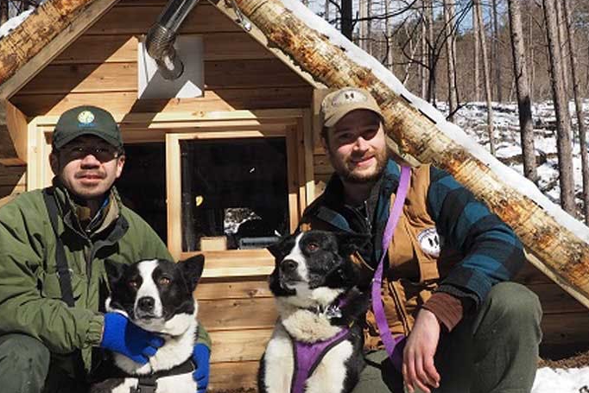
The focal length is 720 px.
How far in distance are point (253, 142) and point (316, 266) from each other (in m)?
3.73

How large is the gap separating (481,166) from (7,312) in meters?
2.28

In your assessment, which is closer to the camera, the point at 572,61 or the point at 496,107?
the point at 572,61

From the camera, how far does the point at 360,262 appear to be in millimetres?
2750

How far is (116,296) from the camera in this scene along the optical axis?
2813mm

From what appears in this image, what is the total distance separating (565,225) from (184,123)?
2415 millimetres

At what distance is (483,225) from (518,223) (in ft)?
3.17

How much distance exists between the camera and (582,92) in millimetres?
33007

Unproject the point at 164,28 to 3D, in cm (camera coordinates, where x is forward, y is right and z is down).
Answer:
(411, -74, -96)

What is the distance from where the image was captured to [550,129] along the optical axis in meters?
20.7

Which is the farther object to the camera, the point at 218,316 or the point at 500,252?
the point at 218,316

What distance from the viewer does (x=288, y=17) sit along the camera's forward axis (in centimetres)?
392

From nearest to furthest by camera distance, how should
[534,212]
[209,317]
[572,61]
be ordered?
[534,212] < [209,317] < [572,61]

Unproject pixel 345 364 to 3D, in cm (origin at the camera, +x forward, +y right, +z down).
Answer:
(257, 18, 60)

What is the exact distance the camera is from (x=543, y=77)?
1408 inches

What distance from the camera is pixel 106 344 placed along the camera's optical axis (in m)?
2.68

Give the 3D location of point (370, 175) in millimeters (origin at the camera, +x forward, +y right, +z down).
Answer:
(2764, 294, -82)

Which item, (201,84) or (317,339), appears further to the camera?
(201,84)

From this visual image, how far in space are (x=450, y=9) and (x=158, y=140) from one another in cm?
1551

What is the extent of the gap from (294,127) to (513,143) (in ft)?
56.1

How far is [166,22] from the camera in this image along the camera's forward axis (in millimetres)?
4064

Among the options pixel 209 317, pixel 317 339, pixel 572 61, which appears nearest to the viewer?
pixel 317 339

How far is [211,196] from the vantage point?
6.16 m
